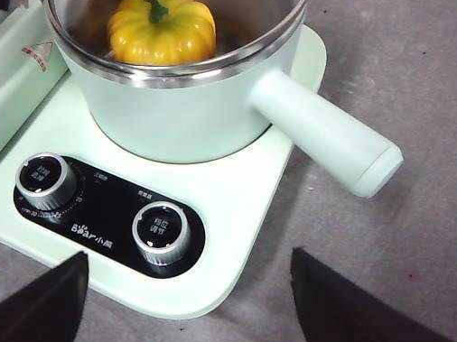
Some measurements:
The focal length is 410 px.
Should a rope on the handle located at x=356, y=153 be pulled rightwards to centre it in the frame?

no

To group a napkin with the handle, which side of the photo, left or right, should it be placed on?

right

